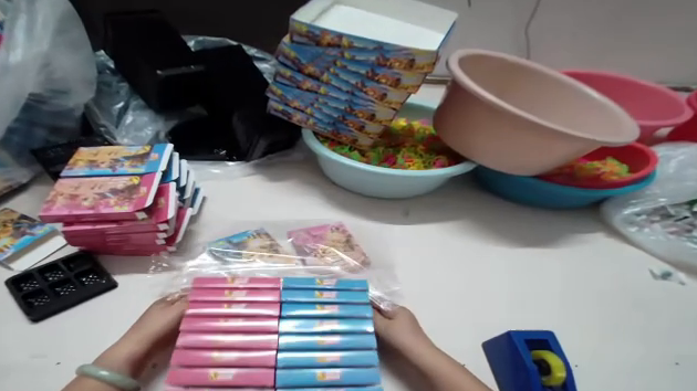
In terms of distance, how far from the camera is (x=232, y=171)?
69.1 centimetres

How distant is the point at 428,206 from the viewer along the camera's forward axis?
2.255 ft

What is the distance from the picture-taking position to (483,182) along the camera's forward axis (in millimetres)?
735

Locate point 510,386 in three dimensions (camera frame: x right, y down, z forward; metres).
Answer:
(0.191, 0.290, 0.374)

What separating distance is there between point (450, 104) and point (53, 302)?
0.714 meters

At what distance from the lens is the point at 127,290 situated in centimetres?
44.6

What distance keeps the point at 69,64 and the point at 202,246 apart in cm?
44.8

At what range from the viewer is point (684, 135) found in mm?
957

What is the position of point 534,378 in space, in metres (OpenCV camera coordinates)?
(0.209, 0.268, 0.365)

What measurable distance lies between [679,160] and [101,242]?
0.975m

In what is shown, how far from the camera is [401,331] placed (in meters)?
0.375

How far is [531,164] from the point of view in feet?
2.081

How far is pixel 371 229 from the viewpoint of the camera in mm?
621

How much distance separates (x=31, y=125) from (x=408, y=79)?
583 millimetres

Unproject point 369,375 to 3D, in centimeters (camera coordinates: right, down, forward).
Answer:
(2.1, 21.7, 28.8)

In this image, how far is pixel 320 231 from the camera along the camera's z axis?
0.566 metres
